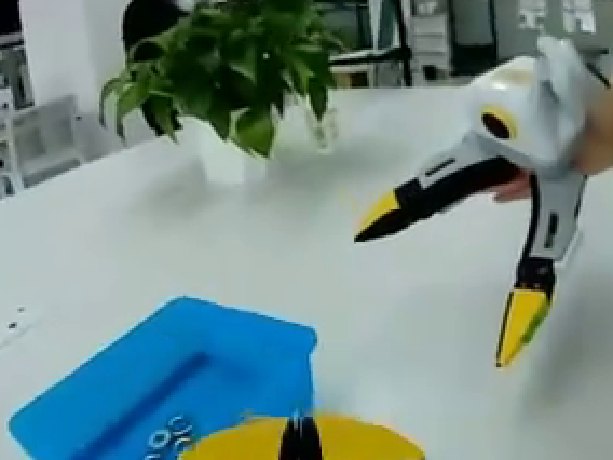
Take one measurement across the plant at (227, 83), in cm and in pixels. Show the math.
True size: about 31.0 cm
Opposite edges: (161, 128), (323, 20)
Size in the image = sqrt((323 - 161)^2 + (128 - 20)^2) = 195 px
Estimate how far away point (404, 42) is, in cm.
192.6
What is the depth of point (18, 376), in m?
0.322
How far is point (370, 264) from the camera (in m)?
0.453
